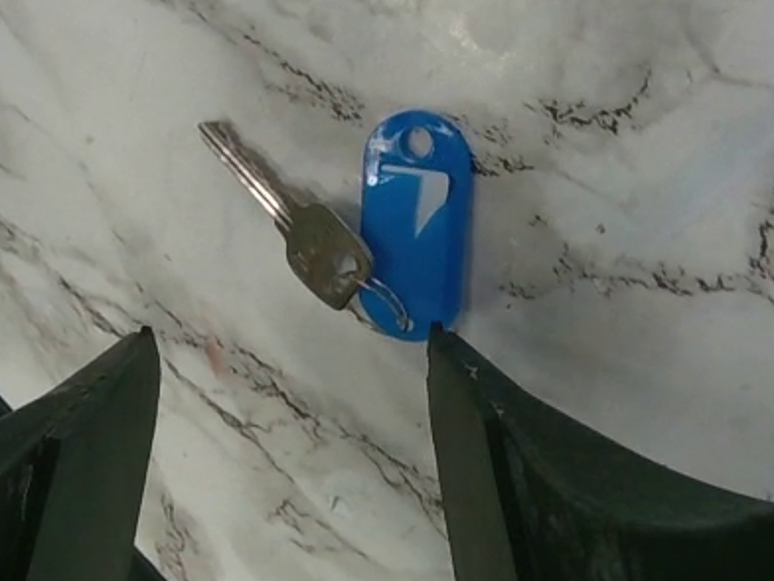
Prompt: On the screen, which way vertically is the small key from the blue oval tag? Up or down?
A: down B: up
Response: A

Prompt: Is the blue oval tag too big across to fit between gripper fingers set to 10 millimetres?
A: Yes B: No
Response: A

